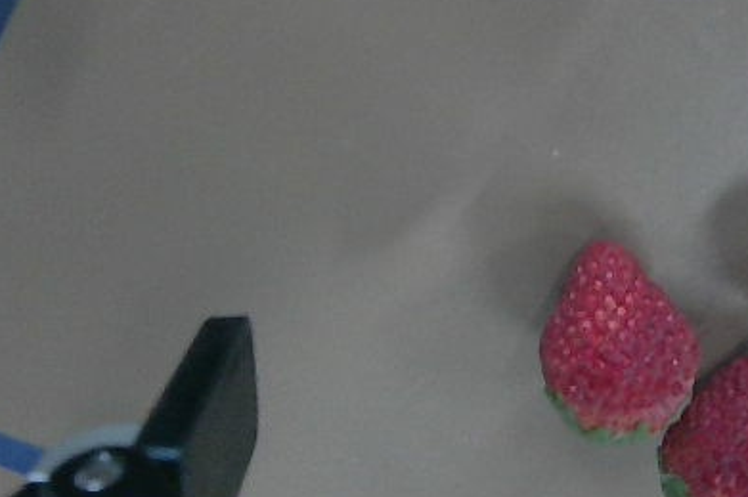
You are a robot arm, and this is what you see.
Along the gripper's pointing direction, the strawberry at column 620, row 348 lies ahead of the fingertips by 10 millimeters.
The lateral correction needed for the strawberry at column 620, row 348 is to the right.
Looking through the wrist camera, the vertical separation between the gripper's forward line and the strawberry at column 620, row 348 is 7 millimeters down.
